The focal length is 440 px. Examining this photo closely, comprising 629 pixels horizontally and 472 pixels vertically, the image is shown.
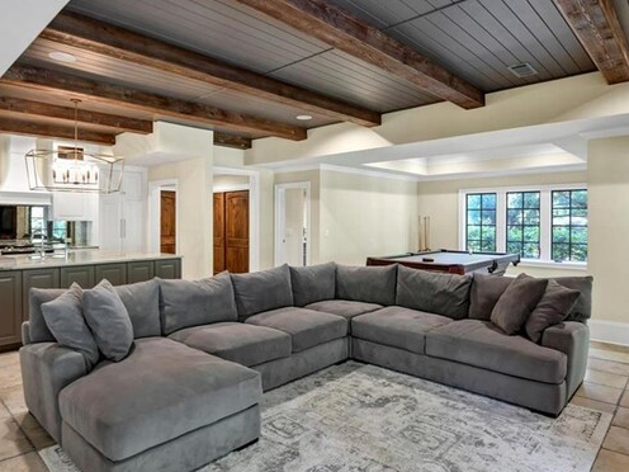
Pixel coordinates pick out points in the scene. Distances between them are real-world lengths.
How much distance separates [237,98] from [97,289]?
3.02 metres

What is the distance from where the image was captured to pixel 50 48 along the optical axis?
11.1 ft

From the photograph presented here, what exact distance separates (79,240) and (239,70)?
211 inches

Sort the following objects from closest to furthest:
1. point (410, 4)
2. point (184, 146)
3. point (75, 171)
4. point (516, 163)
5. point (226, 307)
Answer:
point (410, 4) → point (226, 307) → point (75, 171) → point (184, 146) → point (516, 163)

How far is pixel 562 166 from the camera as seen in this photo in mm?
7920

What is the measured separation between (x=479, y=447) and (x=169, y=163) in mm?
6138

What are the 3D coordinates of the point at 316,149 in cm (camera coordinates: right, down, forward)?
(2, -133, 668)

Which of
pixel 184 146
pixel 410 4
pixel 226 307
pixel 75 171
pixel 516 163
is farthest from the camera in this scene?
pixel 516 163

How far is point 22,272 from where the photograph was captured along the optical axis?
4.33 m

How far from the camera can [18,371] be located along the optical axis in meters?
3.76

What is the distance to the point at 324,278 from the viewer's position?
490 centimetres

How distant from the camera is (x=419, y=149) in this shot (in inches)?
236

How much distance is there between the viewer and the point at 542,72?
171 inches

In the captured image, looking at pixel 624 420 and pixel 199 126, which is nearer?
pixel 624 420

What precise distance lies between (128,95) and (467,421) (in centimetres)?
439

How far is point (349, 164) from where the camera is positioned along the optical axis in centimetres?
757

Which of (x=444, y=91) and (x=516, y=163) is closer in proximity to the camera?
(x=444, y=91)

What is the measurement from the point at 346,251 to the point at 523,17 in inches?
210

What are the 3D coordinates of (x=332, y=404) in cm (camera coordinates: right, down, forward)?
(13, 122, 321)

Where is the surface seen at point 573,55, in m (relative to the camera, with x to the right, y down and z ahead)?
(2.24, -1.57, 3.92)

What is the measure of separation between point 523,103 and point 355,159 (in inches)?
106

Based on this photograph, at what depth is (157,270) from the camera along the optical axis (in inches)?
218

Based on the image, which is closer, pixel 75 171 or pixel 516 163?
pixel 75 171
